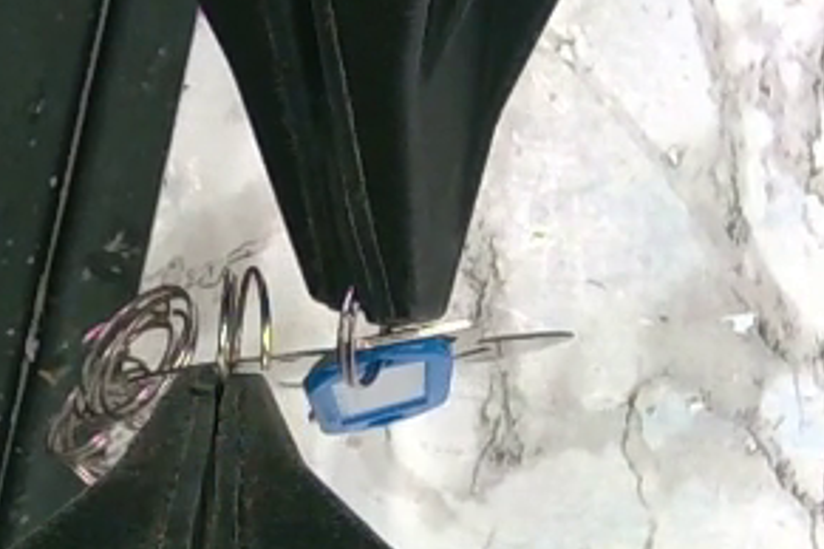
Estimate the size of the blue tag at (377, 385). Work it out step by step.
Physical span ≈ 2.1 cm
Edge pixels: (310, 402), (450, 367)
Span in pixels = √((450 - 310)² + (402 - 367)²) = 144 px
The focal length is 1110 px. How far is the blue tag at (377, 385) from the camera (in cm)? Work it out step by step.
Depth = focal length · physical span / span in pixels = 1110 · 2.1 / 144 = 16.2 cm
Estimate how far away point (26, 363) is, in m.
0.333
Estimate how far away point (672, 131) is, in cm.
33.3
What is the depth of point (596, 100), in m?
0.336
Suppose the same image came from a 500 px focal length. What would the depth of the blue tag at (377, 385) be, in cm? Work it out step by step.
Depth = focal length · physical span / span in pixels = 500 · 2.1 / 144 = 7.3 cm
